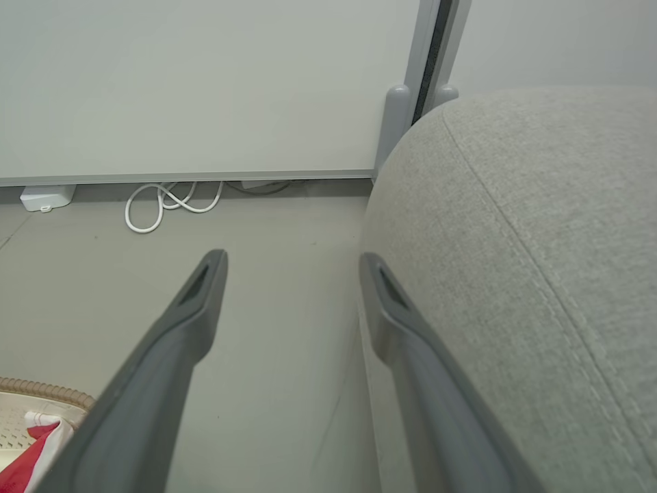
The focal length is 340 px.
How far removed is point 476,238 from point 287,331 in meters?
0.364

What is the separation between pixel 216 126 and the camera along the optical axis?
1.865 feet

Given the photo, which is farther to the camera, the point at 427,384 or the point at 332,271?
the point at 332,271

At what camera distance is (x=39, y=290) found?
50.9 cm

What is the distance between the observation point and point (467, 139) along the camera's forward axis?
23.7 cm

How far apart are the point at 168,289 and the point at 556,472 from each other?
536mm

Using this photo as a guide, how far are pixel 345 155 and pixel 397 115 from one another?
0.376 ft

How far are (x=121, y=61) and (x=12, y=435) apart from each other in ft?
1.698

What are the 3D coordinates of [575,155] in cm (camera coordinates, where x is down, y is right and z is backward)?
(-5.0, 13.5, -19.2)

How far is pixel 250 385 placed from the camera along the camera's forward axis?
43.6cm

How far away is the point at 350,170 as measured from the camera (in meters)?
0.662

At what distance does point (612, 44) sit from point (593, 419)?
0.659 meters

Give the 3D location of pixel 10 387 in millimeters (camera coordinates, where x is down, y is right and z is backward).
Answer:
(124, -278, -259)

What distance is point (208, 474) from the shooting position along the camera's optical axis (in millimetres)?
361

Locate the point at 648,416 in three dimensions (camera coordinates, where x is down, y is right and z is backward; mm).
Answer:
(53, 99, -107)

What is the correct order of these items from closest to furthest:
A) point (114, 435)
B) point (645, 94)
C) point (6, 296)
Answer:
point (114, 435) < point (645, 94) < point (6, 296)

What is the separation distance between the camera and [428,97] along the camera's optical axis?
0.574 metres

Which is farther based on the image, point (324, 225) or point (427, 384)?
point (324, 225)

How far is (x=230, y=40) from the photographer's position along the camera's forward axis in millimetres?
476

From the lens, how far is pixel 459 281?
18.2 cm

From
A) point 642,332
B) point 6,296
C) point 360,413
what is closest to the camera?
point 642,332

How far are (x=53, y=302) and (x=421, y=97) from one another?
0.698 meters

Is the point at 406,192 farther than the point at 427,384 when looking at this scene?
Yes
